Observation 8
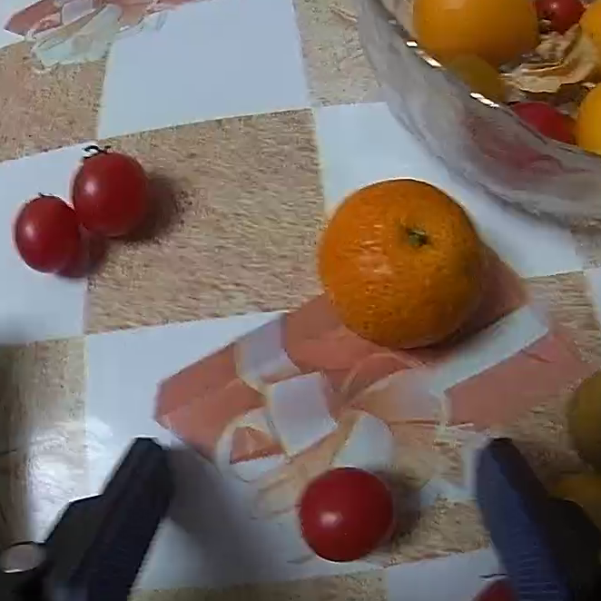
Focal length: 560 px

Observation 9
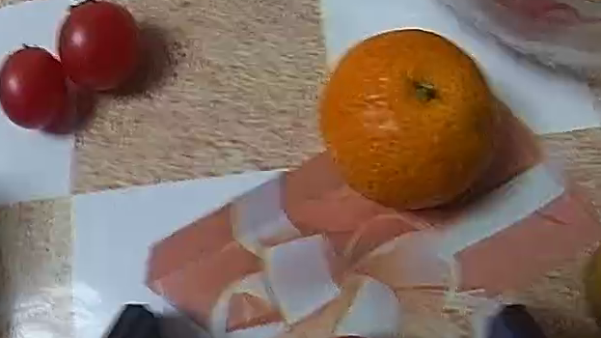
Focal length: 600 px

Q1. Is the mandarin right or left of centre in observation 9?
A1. Right

